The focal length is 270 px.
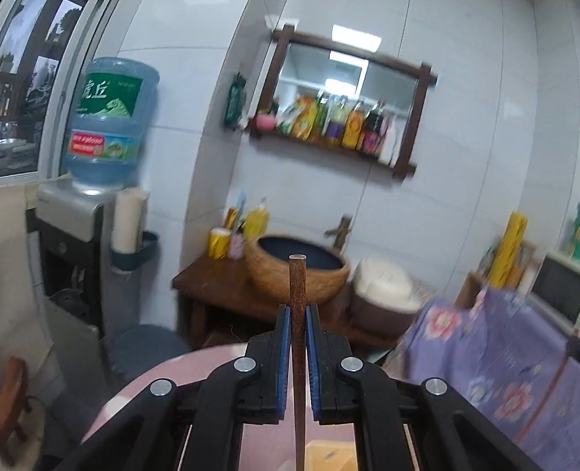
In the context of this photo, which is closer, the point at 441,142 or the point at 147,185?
the point at 147,185

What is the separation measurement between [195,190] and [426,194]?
98.5 cm

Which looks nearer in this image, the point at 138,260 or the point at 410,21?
the point at 138,260

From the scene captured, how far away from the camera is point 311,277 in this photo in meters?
0.825

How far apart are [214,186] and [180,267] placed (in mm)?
344

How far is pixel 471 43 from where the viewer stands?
0.902 meters

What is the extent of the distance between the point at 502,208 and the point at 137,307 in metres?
1.778

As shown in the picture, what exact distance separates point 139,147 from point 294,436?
0.895m

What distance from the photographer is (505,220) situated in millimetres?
1108

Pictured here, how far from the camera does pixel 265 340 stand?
3.71 inches

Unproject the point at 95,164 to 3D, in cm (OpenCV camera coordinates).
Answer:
(-55.7, -20.8, 61.2)

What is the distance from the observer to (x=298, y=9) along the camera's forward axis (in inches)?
38.63

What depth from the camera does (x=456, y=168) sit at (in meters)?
1.088

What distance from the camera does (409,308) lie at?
2.484 ft

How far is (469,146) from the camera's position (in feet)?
3.448

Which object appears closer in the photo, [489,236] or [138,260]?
[138,260]

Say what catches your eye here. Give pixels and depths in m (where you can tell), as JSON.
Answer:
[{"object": "purple floral cloth", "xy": [510, 371], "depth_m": 0.649}, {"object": "water dispenser", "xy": [107, 123]}, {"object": "microwave", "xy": [568, 291]}, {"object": "basin", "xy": [268, 272], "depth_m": 0.854}, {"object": "dark brown wooden chopstick", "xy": [298, 300], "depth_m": 0.110}, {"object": "pink table", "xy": [191, 376]}]

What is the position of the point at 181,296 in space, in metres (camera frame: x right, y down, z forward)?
(-0.407, 0.226, 0.939)
